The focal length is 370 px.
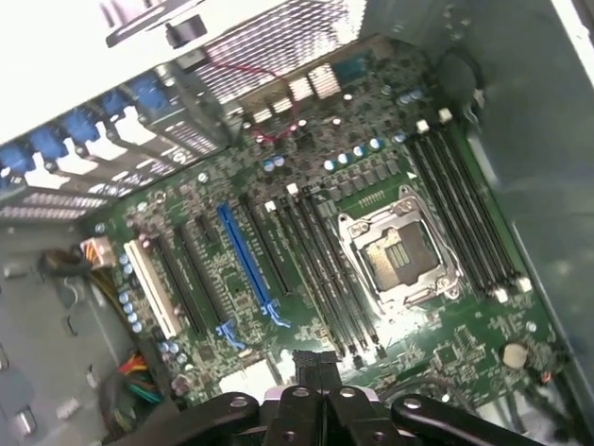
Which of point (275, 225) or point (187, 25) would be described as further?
point (275, 225)

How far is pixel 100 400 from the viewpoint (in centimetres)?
25.5

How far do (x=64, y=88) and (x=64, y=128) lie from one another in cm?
4.2

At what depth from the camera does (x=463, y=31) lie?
0.804ft

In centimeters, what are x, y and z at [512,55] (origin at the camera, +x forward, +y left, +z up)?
(20.7, -12.1, 9.4)

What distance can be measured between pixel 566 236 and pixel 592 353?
0.333 ft

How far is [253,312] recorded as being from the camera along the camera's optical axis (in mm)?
315

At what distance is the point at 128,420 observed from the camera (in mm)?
254

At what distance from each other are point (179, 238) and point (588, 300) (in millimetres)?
303

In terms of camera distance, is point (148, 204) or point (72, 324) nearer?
point (72, 324)

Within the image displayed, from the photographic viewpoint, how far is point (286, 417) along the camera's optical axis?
0.281ft

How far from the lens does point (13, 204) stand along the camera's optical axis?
0.748ft

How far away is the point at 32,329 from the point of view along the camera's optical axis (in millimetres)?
232

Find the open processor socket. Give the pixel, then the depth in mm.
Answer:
(398, 256), 308 mm

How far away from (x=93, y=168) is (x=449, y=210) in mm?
266

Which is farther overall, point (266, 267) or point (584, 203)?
point (266, 267)

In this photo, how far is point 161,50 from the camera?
0.167m

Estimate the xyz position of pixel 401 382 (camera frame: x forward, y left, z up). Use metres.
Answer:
(0.306, -0.087, -0.132)
